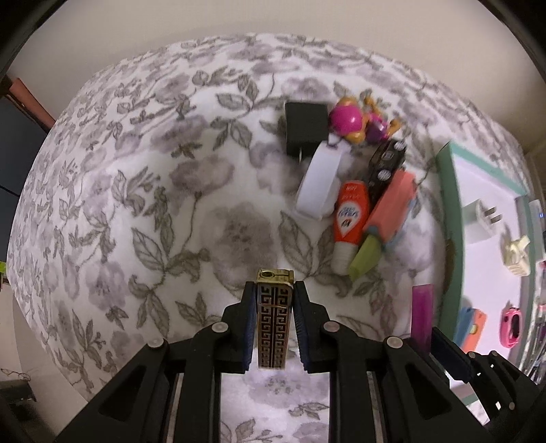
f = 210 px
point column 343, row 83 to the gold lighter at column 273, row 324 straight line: 0.291 meters
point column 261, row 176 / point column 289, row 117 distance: 0.063 meters
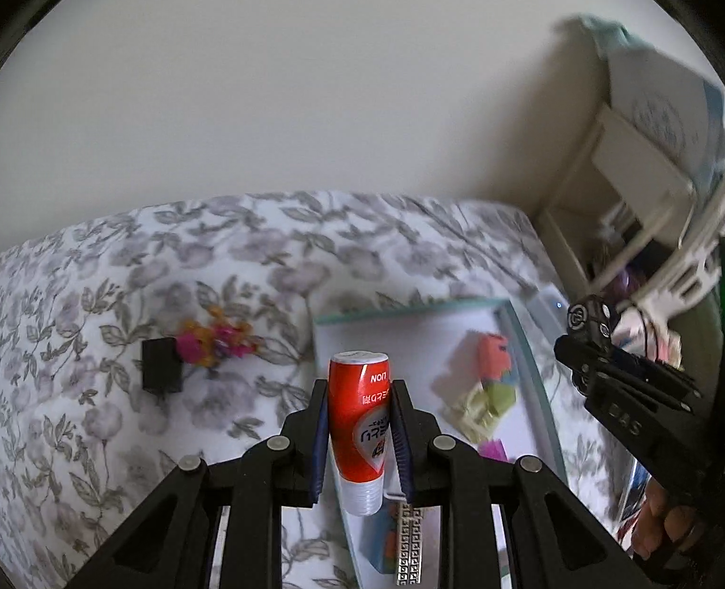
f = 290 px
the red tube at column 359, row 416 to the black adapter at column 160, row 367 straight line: 0.234 meters
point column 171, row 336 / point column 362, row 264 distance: 0.242 meters
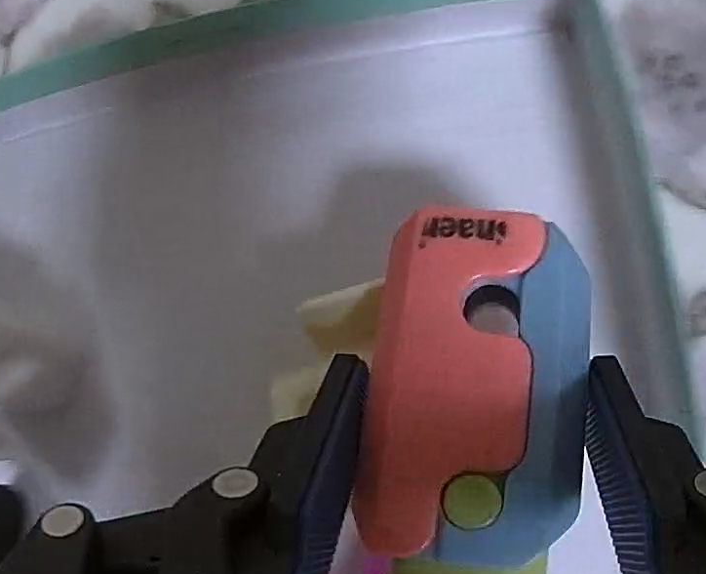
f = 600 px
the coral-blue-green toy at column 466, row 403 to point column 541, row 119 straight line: 0.098 meters
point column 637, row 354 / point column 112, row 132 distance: 0.184 meters
